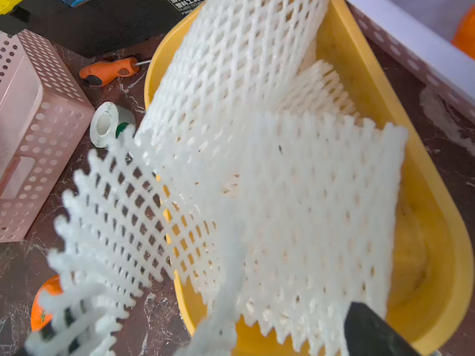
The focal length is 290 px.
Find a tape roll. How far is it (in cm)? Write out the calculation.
Location: (112, 119)
Endpoints: (90, 136), (126, 108)
Size in the image = √((126 − 90)² + (136 − 108)²) = 46 px
True size ≈ 5.7 cm
Depth = focal length × true size ÷ size in the image = 290 × 5.7 ÷ 46 = 35.9 cm
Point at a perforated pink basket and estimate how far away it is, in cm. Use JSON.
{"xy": [14, 119], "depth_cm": 56.0}
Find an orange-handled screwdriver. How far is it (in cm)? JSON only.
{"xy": [100, 72], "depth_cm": 38.3}
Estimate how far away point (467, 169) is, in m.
0.177
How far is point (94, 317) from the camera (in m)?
0.101
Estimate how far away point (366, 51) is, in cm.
15.9
